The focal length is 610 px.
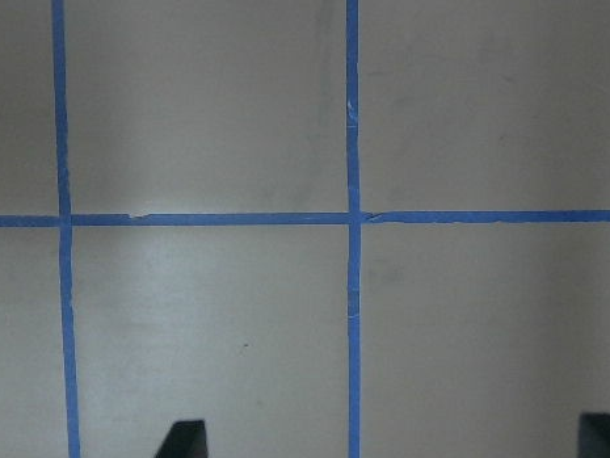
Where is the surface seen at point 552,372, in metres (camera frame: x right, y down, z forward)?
(0.214, 0.124, 0.515)

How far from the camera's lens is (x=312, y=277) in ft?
1.713

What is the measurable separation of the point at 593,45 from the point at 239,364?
1.322 feet

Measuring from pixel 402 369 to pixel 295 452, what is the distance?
0.119 metres

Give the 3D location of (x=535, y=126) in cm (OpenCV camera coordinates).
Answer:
(19.3, -8.6, 49.2)

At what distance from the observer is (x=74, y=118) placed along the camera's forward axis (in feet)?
1.712

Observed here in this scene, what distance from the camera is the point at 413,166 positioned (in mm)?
504

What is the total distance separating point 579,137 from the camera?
49.0 cm

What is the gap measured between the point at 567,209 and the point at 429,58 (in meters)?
0.172

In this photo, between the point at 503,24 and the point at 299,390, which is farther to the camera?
the point at 299,390

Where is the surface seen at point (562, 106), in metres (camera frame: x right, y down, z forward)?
(0.214, -0.102, 0.489)

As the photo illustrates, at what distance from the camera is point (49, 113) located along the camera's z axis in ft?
1.715

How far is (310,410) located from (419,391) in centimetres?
9.6

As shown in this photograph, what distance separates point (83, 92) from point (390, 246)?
289 millimetres

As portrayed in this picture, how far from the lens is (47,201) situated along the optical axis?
1.745 ft

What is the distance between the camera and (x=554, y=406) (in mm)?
519

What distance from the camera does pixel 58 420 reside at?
0.555m

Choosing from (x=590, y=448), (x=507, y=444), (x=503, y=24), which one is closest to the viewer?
(x=590, y=448)

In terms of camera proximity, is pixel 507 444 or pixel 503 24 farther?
pixel 507 444

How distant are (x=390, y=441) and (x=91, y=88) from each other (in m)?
0.396

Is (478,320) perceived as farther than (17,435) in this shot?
No

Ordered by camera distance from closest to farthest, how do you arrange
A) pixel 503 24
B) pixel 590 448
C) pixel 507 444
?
1. pixel 590 448
2. pixel 503 24
3. pixel 507 444

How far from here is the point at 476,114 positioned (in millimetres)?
495
